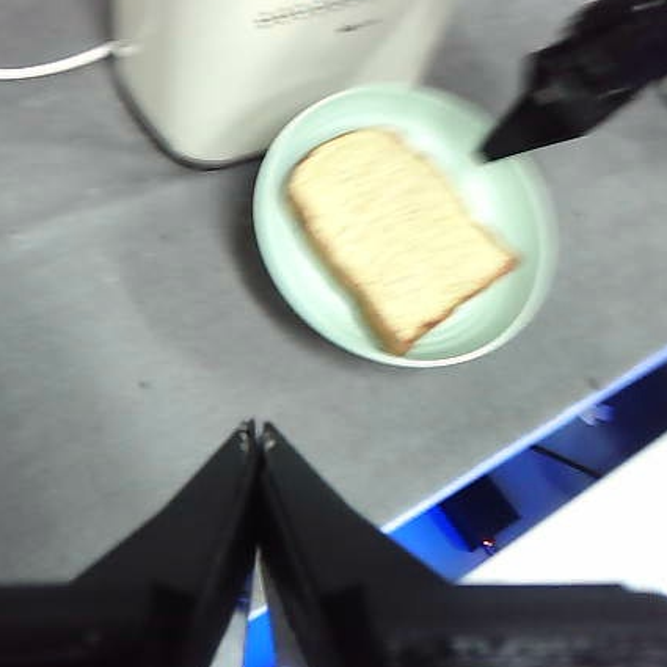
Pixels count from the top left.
Input: So the gripper opens to 9.2 centimeters. Is the bread at x=382, y=215 too wide for it?
Output: yes
Input: Getting the plate at x=504, y=195 to the bread at x=382, y=215 means moving it which way on screen, right or left?
Output: left
